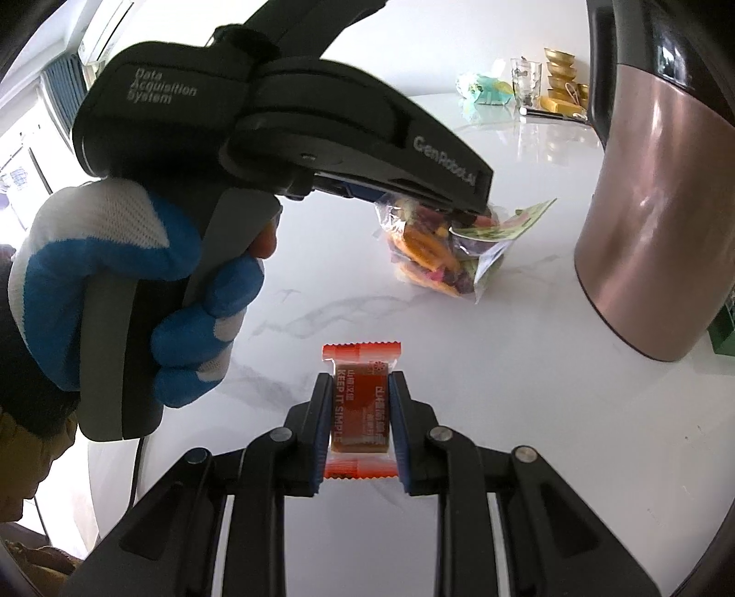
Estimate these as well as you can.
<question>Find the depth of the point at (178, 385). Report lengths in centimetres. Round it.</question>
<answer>8 centimeters</answer>
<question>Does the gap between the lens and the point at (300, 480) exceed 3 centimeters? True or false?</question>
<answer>true</answer>
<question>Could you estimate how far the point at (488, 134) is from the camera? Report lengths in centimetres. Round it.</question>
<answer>38 centimeters</answer>
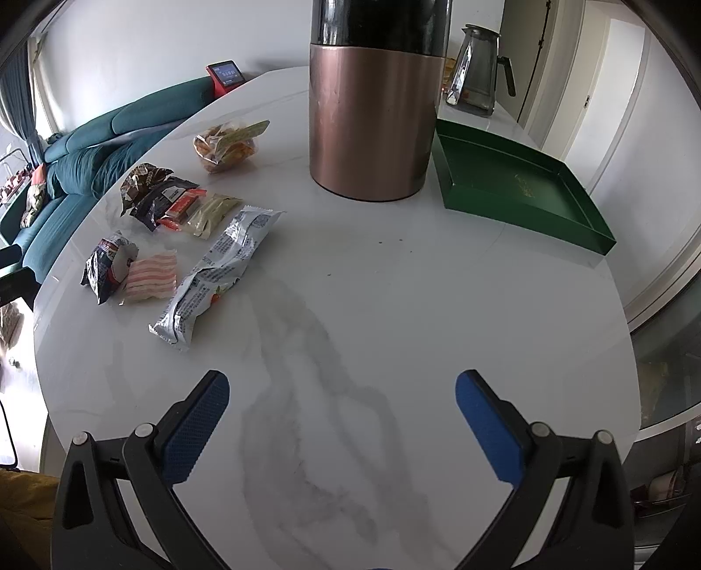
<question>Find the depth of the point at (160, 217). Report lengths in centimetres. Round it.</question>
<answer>25 centimeters</answer>
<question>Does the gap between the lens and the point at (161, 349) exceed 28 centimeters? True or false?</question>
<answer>false</answer>
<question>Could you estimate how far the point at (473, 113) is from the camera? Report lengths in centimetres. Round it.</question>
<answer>50 centimeters</answer>
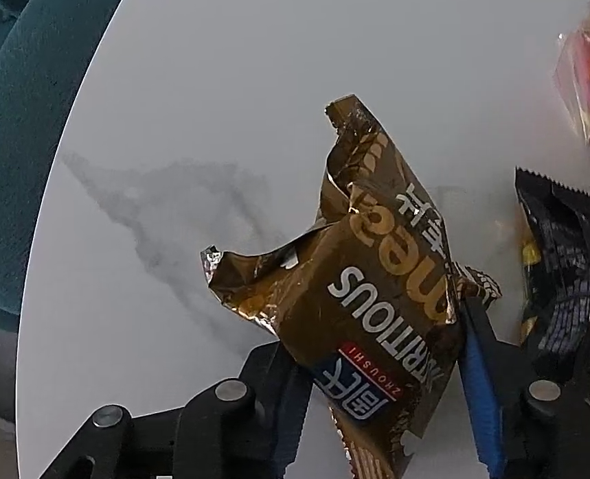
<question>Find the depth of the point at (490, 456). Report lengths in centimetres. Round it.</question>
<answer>6 centimeters</answer>
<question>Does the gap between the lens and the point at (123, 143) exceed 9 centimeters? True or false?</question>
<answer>true</answer>
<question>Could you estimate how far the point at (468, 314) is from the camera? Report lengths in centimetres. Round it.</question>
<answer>10 centimeters</answer>
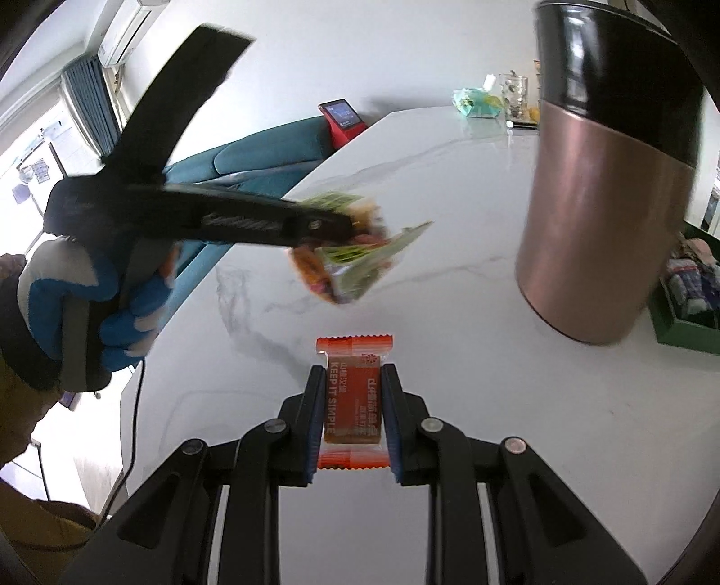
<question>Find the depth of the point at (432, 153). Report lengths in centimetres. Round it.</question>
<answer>44 centimeters</answer>
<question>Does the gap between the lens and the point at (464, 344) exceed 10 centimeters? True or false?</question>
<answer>true</answer>
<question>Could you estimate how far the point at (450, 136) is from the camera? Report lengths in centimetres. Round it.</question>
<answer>49 centimeters</answer>
